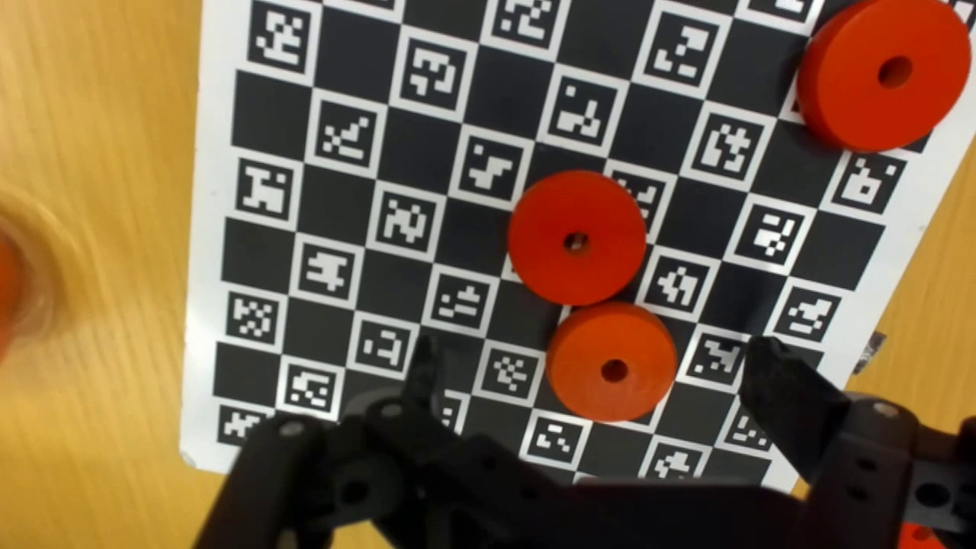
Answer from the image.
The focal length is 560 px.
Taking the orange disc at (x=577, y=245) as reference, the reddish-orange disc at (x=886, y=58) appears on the right side in the photo.
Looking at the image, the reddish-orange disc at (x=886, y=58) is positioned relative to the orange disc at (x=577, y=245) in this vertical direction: up.
